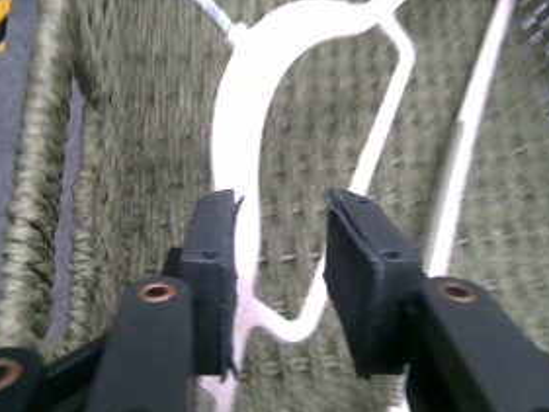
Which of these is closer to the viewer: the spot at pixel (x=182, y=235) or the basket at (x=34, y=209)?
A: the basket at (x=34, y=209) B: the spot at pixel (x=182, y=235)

A

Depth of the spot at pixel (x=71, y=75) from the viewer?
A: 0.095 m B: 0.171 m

A

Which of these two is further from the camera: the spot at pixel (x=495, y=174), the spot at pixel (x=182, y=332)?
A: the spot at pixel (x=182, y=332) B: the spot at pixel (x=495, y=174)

B

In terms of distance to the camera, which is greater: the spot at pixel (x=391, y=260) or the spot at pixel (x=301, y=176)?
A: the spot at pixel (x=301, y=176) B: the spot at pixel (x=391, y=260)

A

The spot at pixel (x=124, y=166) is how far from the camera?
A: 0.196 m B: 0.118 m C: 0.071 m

A

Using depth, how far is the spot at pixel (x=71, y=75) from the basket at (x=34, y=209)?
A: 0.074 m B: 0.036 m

B

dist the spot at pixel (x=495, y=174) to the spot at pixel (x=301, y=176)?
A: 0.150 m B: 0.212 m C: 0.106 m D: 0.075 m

C

